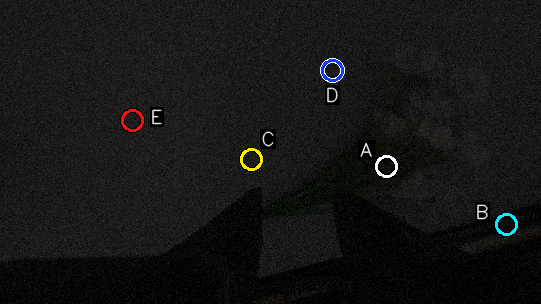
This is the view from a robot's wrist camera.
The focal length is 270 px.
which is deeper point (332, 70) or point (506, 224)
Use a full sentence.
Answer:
Between point (332, 70) and point (506, 224), the one lying at greater depth is point (506, 224).
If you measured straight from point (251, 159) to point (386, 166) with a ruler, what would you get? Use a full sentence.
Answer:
Point (386, 166) lies at a distance from point (251, 159) of about 116 millimetres.
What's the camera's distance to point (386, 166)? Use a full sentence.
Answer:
Point (386, 166) is at a depth of 233 millimetres.
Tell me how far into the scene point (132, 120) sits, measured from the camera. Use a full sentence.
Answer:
From the viewpoint of this photo, point (132, 120) is 220 millimetres away.
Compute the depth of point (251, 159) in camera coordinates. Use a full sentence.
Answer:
In camera coordinates, point (251, 159) has a depth of 241 millimetres.
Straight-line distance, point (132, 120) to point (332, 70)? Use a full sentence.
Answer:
The real-world distance between point (132, 120) and point (332, 70) is approximately 166 millimetres.
